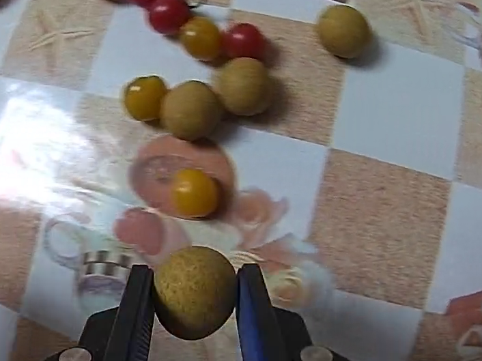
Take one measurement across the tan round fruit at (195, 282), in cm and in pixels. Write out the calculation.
True span ≈ 2.6 cm
Edge pixels: (195, 246), (195, 339)
Span in the image = 339 - 246 = 93 px
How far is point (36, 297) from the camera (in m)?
0.210
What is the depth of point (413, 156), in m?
0.185
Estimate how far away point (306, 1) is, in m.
0.208
